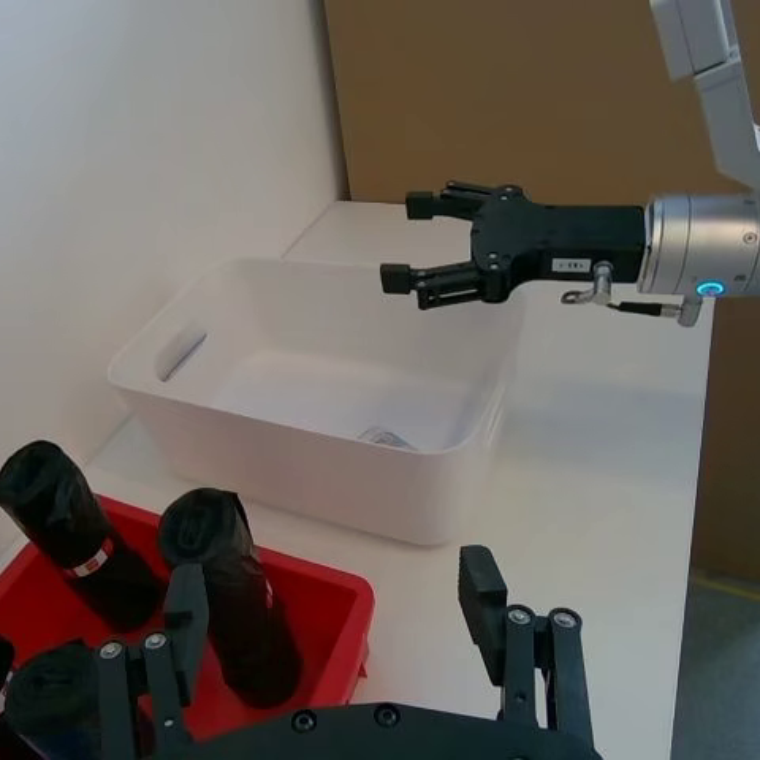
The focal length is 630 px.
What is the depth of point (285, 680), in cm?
38.0
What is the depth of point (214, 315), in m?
0.61
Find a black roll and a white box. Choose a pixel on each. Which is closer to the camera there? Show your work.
Black roll: pixel (203, 529), depth ≈ 30.2 cm
White box: pixel (260, 376), depth ≈ 63.5 cm
Depths: 30.2 < 63.5
Answer: black roll
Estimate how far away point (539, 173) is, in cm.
76.5
